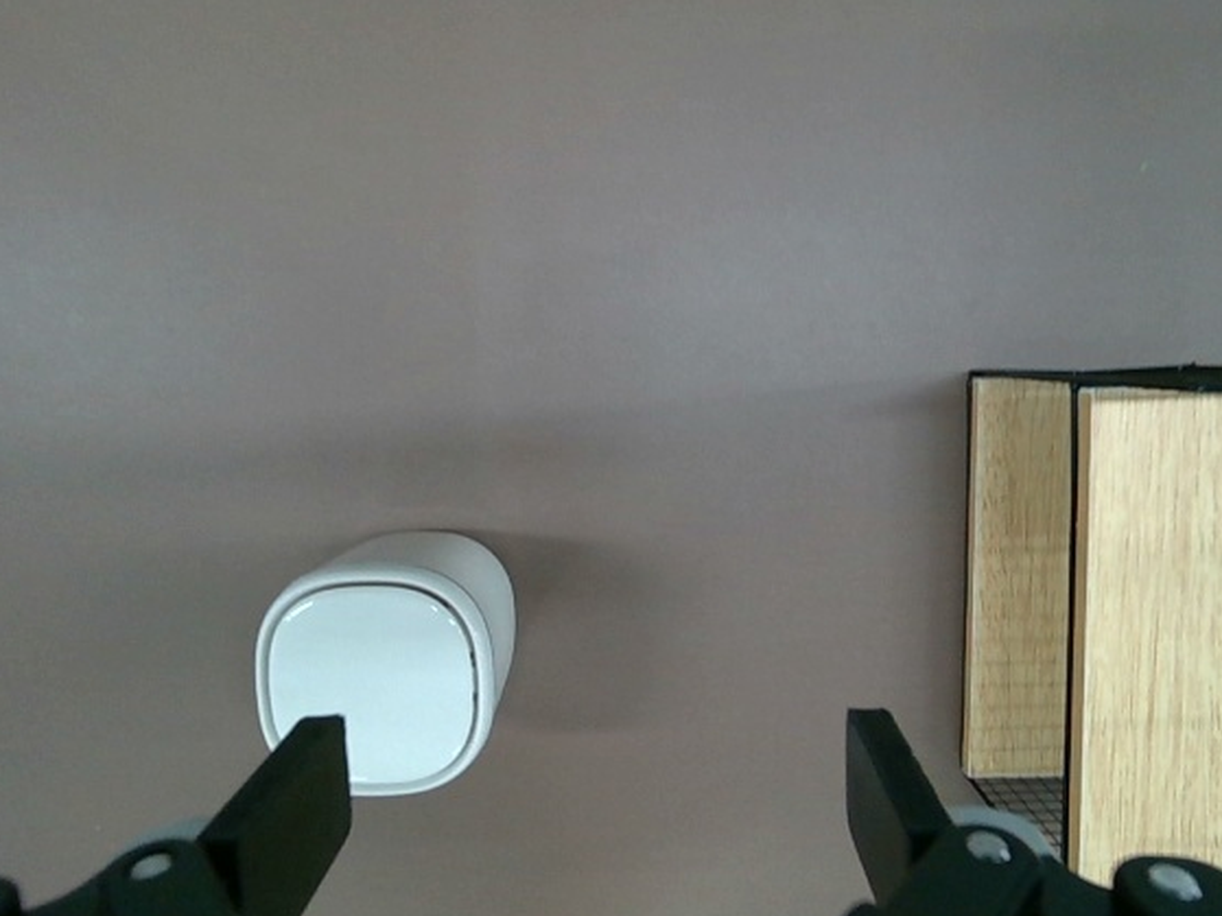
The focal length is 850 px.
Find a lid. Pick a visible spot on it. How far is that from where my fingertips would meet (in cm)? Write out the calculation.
Where the fingertips would meet: pixel (606, 706), depth ≈ 15.5 cm
Lid: pixel (374, 654), depth ≈ 46.1 cm
Ahead = object depth - fingertip depth = 46.1 - 15.5 = 30.6 cm
Right of the fingertips ≈ -14.6 cm
Down from the fingertips ≈ 7.7 cm
Straight-line distance = √(ahead² + right² + down²) = √(30.6² + (-14.6)² + 7.7²) = 34.8 cm
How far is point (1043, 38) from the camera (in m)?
0.58
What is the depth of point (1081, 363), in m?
0.60
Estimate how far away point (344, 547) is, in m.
0.60
